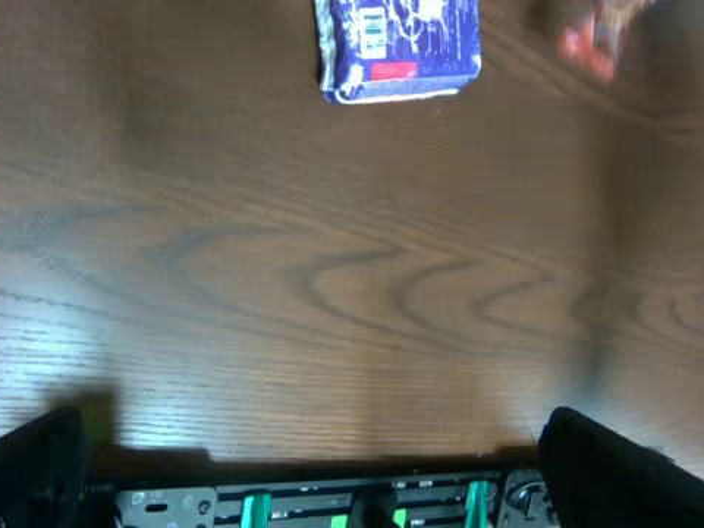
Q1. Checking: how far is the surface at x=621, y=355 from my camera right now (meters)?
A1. 0.606 m

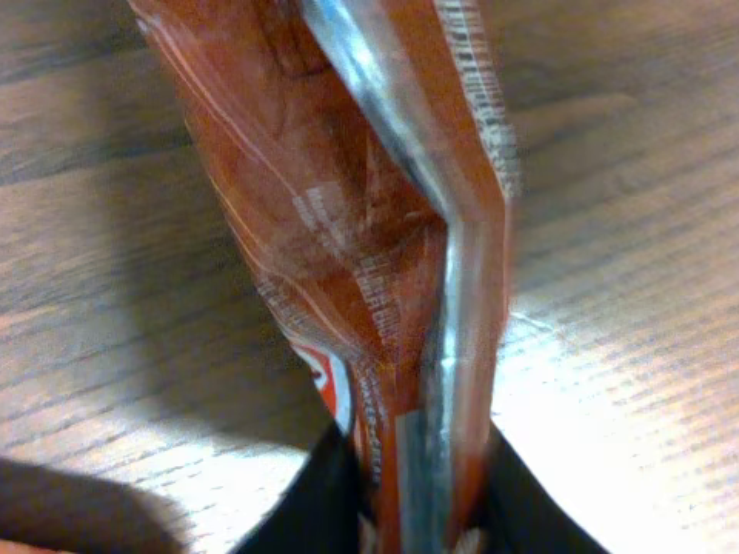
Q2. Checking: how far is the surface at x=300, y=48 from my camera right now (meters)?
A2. 0.068 m

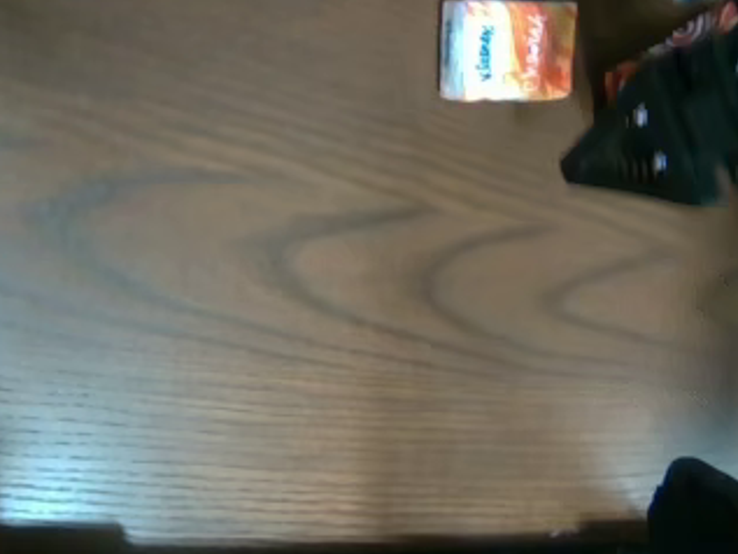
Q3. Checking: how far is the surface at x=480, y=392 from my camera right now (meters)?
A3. 0.479 m

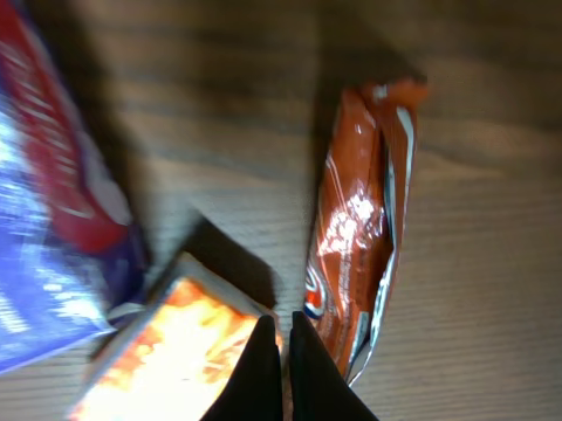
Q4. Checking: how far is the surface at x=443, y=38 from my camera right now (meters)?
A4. 0.158 m

